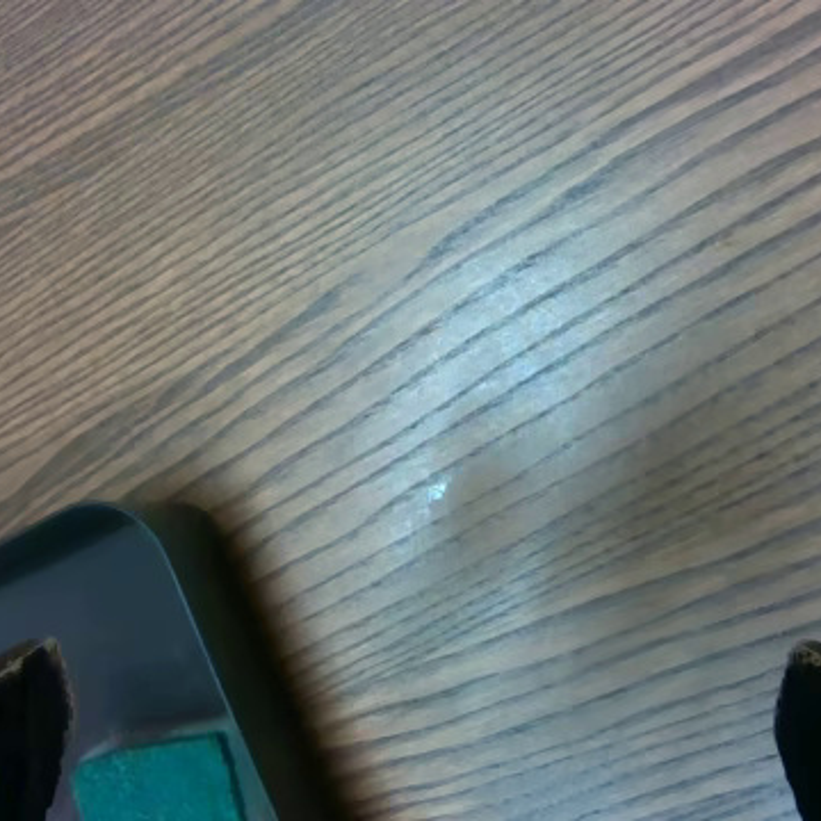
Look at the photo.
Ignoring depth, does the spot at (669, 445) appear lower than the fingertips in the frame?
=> No
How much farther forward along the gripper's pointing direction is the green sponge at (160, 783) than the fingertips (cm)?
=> ~9.8cm
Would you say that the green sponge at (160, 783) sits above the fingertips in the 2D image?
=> No
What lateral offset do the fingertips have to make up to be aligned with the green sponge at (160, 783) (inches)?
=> Left: 3.4in
